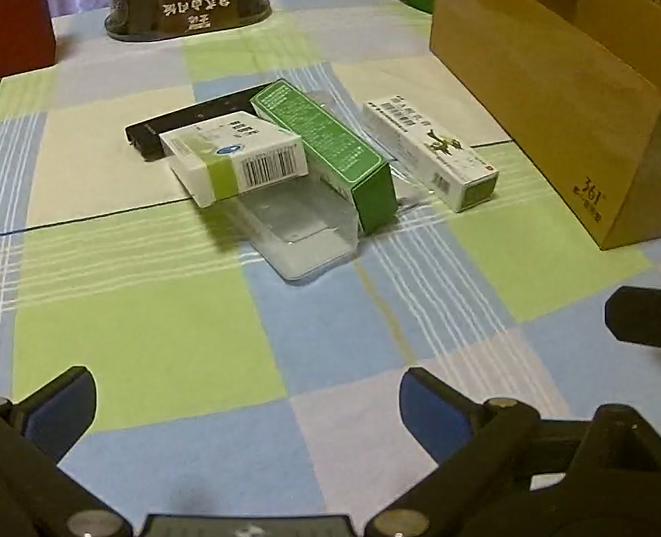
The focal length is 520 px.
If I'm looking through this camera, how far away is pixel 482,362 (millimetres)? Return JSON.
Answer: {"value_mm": 286}
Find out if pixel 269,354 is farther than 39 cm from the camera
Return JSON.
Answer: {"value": false}
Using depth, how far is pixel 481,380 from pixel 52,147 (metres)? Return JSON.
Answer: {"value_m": 0.382}
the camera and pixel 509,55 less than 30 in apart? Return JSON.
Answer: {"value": true}
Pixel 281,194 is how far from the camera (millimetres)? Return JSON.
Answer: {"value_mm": 324}
